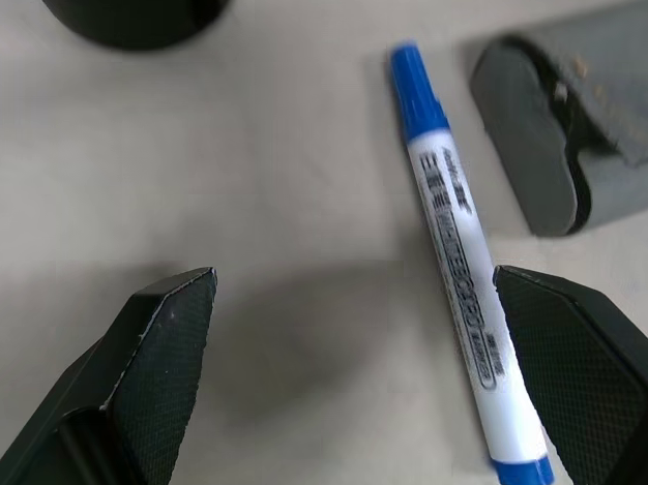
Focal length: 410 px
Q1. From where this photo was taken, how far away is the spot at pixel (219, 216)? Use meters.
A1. roughly 0.114 meters

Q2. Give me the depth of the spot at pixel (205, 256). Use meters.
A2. roughly 0.110 meters

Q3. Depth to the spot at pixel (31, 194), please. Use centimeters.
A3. roughly 10.9 centimeters

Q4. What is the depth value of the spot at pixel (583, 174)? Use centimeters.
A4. roughly 10.0 centimeters

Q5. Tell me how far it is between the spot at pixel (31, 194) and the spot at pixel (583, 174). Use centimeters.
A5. roughly 14.3 centimeters

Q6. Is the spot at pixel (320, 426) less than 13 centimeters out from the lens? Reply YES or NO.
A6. YES

